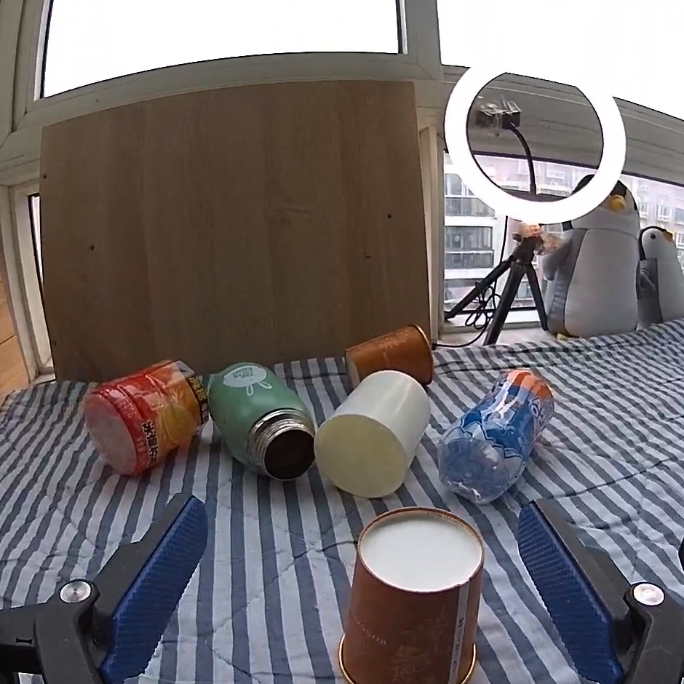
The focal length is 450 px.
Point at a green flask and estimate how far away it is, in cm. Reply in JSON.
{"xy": [257, 420], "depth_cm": 34.1}
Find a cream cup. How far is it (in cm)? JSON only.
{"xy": [373, 430], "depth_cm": 31.6}
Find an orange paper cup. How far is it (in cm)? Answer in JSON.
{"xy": [412, 613], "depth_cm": 15.5}
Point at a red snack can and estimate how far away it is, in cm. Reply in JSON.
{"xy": [142, 417], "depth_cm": 34.1}
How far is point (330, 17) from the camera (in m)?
0.529
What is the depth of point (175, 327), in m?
0.562
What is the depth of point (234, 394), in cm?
37.1
